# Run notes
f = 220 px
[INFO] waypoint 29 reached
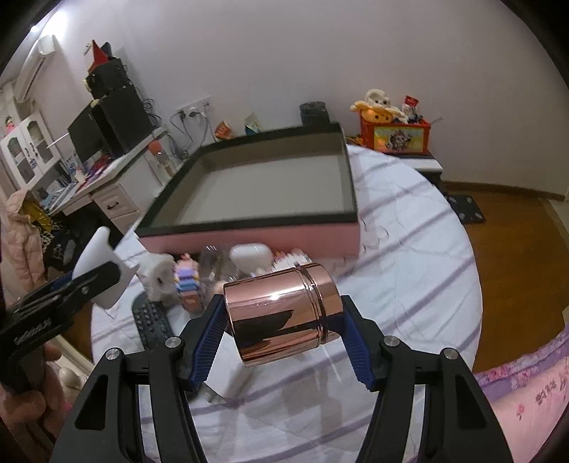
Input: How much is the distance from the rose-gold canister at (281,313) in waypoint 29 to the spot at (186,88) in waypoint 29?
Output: Roughly 132.2 cm
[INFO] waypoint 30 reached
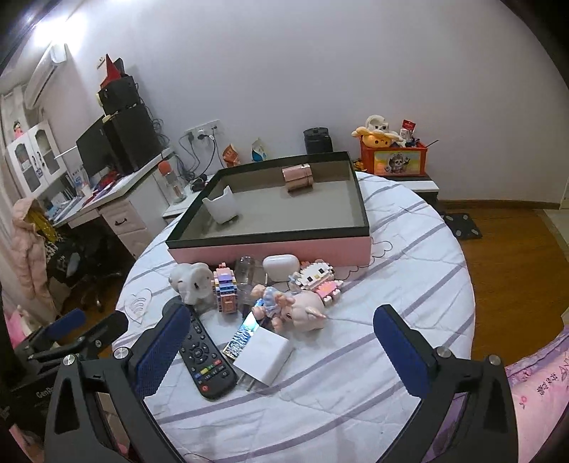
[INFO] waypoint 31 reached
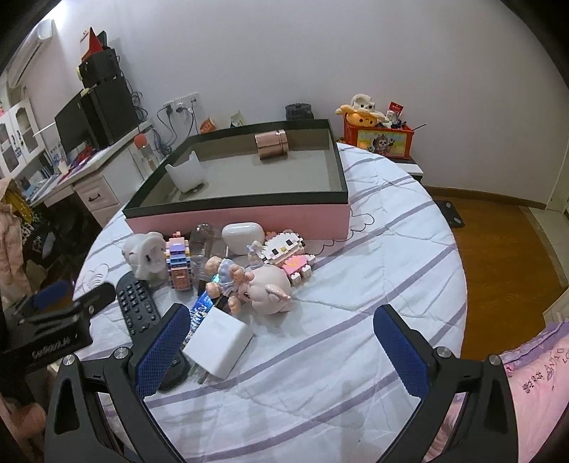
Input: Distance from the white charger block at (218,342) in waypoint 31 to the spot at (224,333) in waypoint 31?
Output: Roughly 0.8 cm
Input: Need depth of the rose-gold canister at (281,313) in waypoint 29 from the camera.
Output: Roughly 9.0 cm
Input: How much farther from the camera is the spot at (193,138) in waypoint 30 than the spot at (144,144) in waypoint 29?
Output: 20.6 cm
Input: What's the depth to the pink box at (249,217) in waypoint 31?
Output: Roughly 21.7 cm
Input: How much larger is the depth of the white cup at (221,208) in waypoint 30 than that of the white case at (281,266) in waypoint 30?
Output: Roughly 11.4 cm
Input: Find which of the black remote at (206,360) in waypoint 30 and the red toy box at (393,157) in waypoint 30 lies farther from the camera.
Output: The red toy box
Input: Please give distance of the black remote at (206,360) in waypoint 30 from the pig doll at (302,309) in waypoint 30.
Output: Roughly 11.6 cm
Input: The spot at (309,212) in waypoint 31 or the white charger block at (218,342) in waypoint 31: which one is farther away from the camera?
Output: The spot at (309,212) in waypoint 31
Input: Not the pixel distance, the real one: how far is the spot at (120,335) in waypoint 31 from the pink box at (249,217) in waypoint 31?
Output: Roughly 19.3 cm
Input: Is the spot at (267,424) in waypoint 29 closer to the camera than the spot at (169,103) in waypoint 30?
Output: Yes
